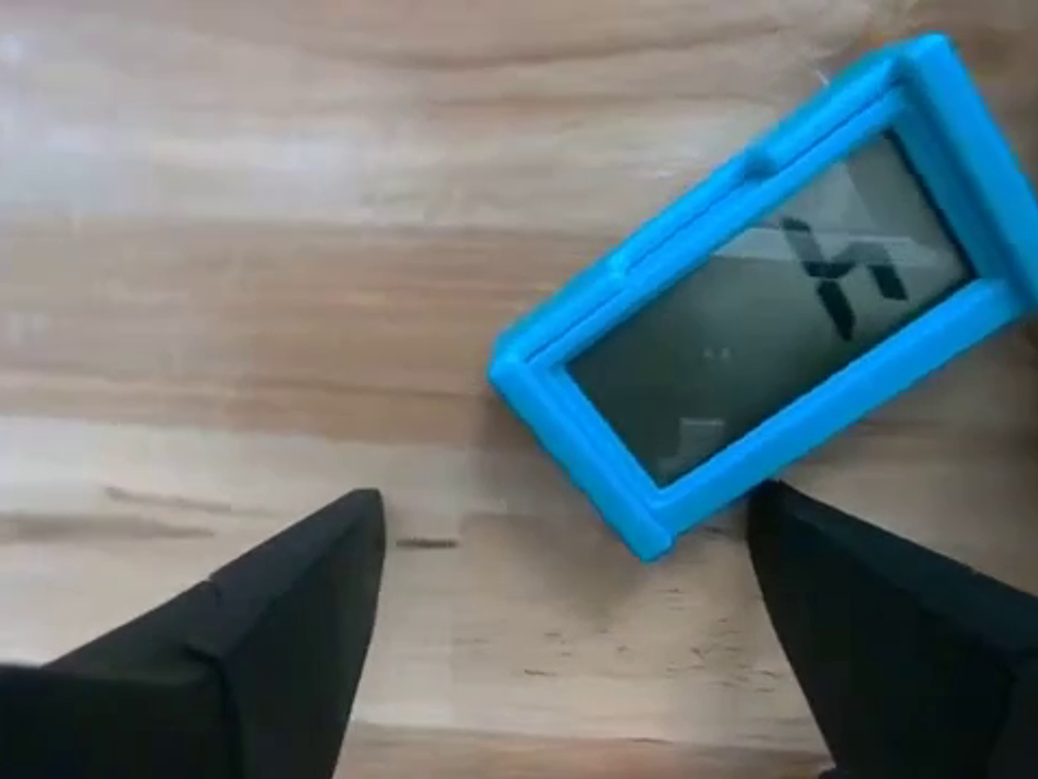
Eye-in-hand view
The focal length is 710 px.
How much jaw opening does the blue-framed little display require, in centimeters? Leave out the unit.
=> 3.6
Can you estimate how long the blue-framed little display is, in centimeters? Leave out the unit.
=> 6.3
